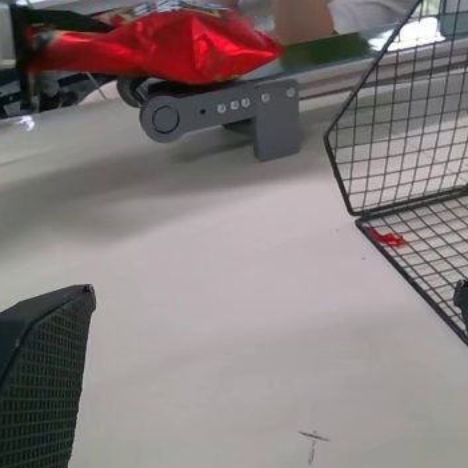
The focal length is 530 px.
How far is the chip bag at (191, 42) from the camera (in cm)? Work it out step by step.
Actual size ≈ 19.0 cm
Edges: (42, 29), (281, 51)
Apparent size = √((281 − 42)² + (51 − 29)²) = 240 px
Distance from the camera = focal length × actual size / apparent size = 530 × 19.0 / 240 = 42.0 cm
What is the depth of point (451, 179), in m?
0.42
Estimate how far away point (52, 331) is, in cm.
8.0
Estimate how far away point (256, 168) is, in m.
0.47
